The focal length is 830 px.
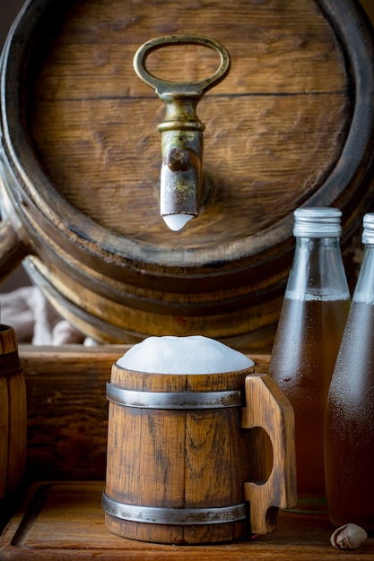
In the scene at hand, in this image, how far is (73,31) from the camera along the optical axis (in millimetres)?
1006

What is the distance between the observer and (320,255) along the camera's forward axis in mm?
827

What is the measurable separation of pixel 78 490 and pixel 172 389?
269 millimetres

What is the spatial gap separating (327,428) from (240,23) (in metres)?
0.51

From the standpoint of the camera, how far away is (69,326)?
4.37ft

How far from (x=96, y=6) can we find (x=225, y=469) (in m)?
0.59

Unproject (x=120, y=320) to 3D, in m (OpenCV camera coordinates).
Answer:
(-0.08, 0.05, 1.02)

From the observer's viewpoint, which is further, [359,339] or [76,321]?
[76,321]

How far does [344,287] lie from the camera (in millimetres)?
846

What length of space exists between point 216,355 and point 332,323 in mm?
155

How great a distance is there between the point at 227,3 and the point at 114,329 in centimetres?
42

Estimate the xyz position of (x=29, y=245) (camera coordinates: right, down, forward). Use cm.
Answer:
(-20, -4, 104)

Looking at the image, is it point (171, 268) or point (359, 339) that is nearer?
point (359, 339)

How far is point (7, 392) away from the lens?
0.83 m

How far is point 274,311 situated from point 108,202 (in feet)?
0.77

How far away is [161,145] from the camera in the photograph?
3.00 ft

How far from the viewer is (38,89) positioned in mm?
999

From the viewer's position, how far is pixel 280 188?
98 centimetres

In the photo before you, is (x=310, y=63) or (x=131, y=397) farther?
(x=310, y=63)

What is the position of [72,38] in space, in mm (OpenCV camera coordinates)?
(-139, -293, 1005)

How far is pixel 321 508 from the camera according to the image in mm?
838
